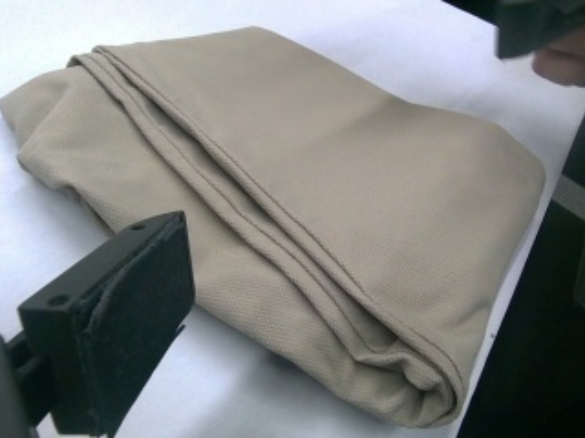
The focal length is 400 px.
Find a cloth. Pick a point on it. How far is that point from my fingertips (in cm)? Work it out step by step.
Where the fingertips would meet: pixel (377, 226), depth ≈ 11.2 cm
Cloth: pixel (339, 183), depth ≈ 18.8 cm
Forward = object depth - fingertip depth = 18.8 - 11.2 = 7.6 cm
Right of the fingertips ≈ -1.1 cm
Down from the fingertips ≈ -1.9 cm
Straight-line distance = √(forward² + right² + down²) = √(7.6² + (-1.1)² + (-1.9)²) = 7.9 cm
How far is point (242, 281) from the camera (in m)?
0.145
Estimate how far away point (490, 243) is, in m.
0.185
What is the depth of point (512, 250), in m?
0.199
